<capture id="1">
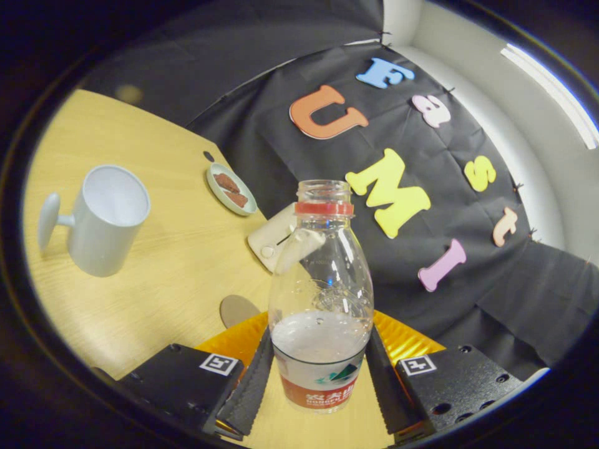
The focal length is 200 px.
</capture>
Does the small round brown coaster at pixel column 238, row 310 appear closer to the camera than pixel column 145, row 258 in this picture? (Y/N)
N.
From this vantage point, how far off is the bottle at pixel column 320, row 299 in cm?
9 cm.
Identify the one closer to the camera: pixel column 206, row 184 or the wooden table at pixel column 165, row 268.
The wooden table at pixel column 165, row 268.
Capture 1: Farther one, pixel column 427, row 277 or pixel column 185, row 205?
Pixel column 427, row 277.
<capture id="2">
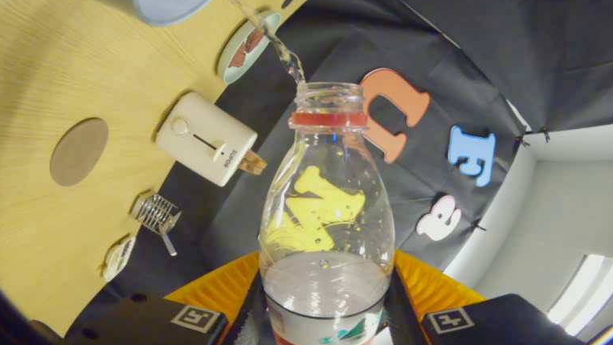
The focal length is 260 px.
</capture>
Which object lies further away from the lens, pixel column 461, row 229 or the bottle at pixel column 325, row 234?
Pixel column 461, row 229.
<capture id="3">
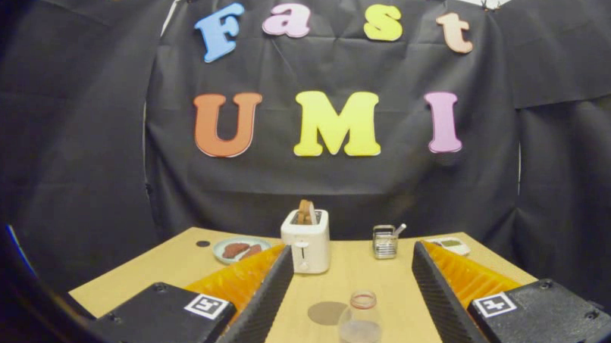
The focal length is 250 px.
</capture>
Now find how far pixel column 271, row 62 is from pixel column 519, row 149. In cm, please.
125 cm.
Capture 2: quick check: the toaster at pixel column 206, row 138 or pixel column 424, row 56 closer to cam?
The toaster at pixel column 206, row 138.
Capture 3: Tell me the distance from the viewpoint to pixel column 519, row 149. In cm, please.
85 cm.
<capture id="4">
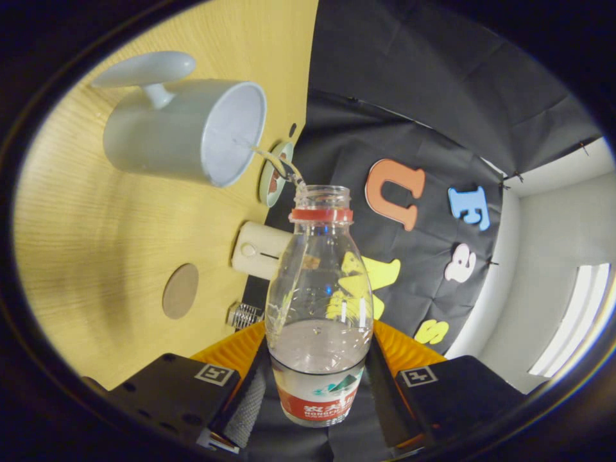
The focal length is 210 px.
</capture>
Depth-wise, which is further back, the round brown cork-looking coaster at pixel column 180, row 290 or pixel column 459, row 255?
Pixel column 459, row 255.
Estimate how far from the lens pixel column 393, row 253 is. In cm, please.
87 cm.
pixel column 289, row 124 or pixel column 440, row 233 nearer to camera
Pixel column 289, row 124.
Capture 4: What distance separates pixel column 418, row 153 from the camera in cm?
86 cm.
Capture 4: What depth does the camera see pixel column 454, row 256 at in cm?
93 cm.
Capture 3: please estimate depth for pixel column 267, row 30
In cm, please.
97 cm.
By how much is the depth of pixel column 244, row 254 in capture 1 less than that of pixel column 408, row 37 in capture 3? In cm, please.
50 cm.
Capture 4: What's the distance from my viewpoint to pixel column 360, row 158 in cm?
82 cm.
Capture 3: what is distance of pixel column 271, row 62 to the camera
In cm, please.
97 cm.
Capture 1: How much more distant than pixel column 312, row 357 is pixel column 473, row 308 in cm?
62 cm.
